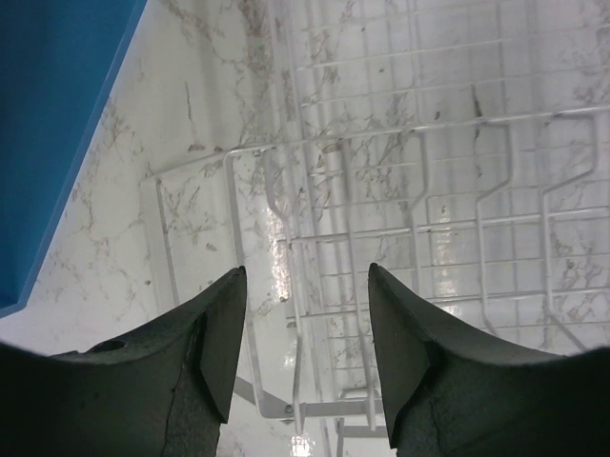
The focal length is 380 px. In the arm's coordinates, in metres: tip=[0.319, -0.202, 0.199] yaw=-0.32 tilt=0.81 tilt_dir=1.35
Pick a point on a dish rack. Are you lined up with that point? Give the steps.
Dish rack: at (439, 154)
Going straight down, the gripper lands at: (329, 234)
Offset right in the image ≈ 0.093 m
Offset up in the image ≈ 0.069 m
Image right, in the arm's axes = (cos(yaw), sin(yaw)) = (cos(-0.32), sin(-0.32)) = (0.949, -0.315)
Image up, in the arm's axes = (-sin(yaw), cos(yaw)) = (0.315, 0.949)
Move = offset right × image right + offset up × image up = 0.093 × (0.949, -0.315) + 0.069 × (0.315, 0.949) = (0.110, 0.036) m
Target = tip + move = (0.319, -0.202) + (0.110, 0.036) = (0.429, -0.166) m
Distance to move = √(0.110² + 0.036²) = 0.116 m
Lined up (within 0.02 m)? 0.116 ≥ 0.02, so no
